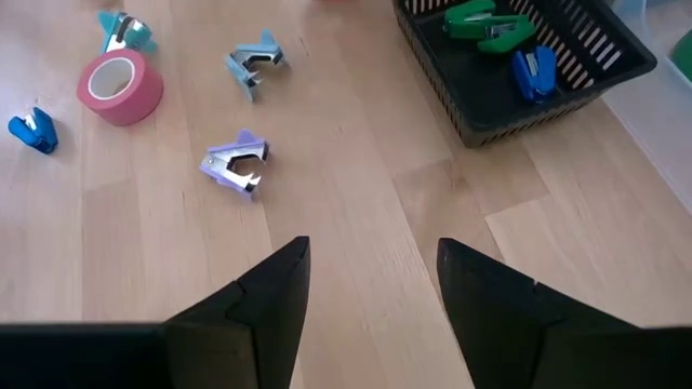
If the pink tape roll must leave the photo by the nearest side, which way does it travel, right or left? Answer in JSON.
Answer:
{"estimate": "left"}
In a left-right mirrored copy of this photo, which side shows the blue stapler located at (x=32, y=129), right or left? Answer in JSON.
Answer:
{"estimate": "right"}
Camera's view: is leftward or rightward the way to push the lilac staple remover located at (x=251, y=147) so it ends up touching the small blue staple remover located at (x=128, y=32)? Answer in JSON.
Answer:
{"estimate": "leftward"}
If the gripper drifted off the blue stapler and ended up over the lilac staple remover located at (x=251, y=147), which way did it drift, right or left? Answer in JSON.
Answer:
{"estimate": "right"}
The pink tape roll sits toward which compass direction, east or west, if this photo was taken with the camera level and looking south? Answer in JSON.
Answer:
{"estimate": "east"}
